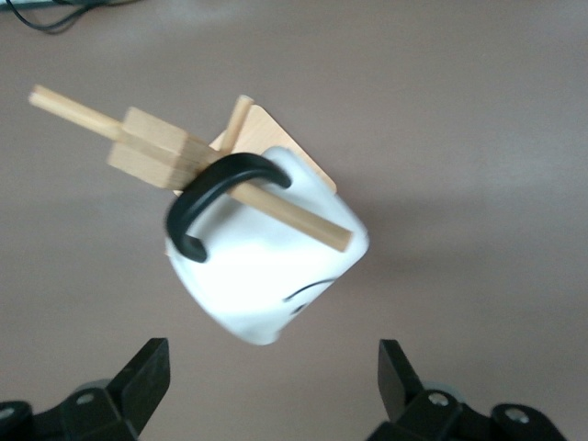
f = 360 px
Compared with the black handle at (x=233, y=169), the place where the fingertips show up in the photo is lower.
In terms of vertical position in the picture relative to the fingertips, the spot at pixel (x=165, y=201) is further up.
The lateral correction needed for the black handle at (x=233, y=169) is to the left.
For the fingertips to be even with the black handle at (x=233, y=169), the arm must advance 0.3 in.
